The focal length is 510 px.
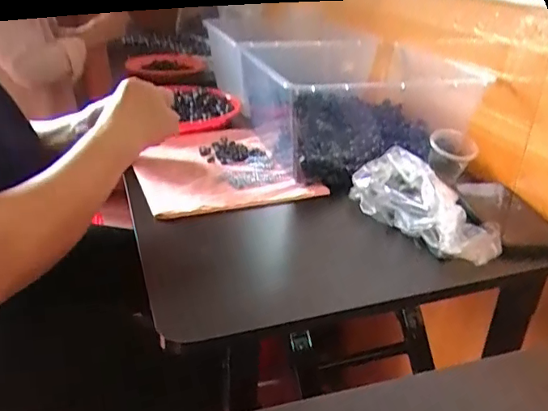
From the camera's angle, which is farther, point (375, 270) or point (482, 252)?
point (375, 270)

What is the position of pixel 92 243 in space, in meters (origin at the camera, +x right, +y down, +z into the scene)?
(-0.201, 0.042, 0.567)

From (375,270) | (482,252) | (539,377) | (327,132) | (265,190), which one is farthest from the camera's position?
(327,132)

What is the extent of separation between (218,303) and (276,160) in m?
0.337

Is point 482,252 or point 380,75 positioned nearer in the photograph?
point 482,252

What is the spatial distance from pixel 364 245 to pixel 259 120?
1.118 ft

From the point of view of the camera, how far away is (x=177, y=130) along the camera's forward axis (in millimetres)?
836

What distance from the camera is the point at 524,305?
60.7 cm

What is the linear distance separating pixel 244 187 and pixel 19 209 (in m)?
0.303

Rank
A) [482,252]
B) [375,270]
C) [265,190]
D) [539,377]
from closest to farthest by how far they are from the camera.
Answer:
[539,377] → [482,252] → [375,270] → [265,190]

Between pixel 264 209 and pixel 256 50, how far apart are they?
326 mm

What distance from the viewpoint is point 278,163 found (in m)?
0.806

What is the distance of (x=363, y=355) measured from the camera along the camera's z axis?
0.657 m

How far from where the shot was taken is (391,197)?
0.585 metres

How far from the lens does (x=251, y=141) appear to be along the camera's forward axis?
2.909 feet

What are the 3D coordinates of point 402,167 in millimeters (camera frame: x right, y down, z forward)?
(169, -49, 673)

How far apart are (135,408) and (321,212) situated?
1.169 ft

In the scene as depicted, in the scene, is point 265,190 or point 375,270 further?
point 265,190

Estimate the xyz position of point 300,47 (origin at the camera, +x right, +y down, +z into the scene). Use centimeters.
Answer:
(4.7, -28.0, 90.7)

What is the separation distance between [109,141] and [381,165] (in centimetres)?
36.4

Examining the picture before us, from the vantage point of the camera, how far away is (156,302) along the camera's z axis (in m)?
0.560

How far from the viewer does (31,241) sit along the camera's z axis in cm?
52.4

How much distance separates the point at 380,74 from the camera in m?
0.980
